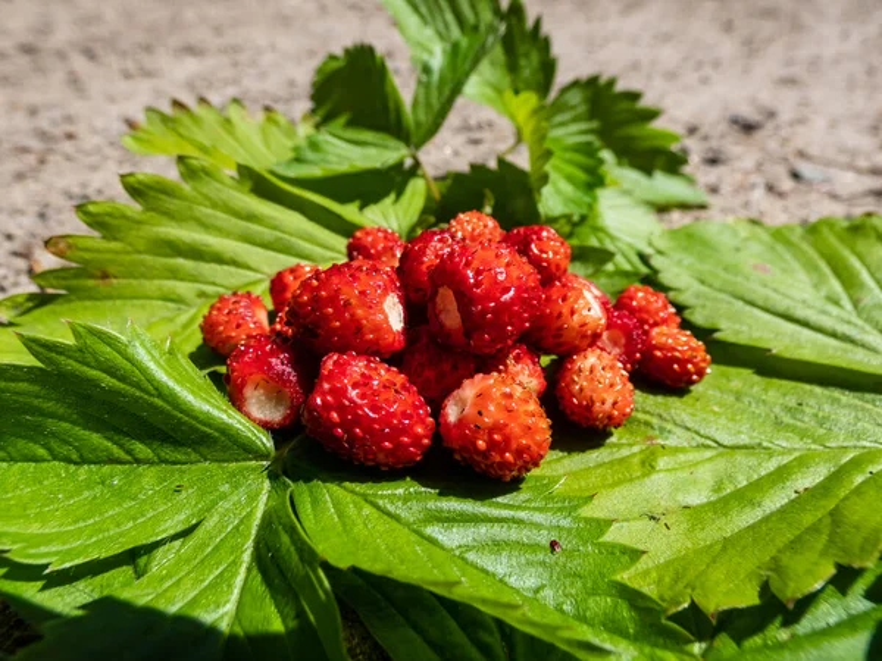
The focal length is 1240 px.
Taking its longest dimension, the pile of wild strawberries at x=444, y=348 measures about 6 centimeters.
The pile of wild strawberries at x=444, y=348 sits 16 centimeters from the camera.
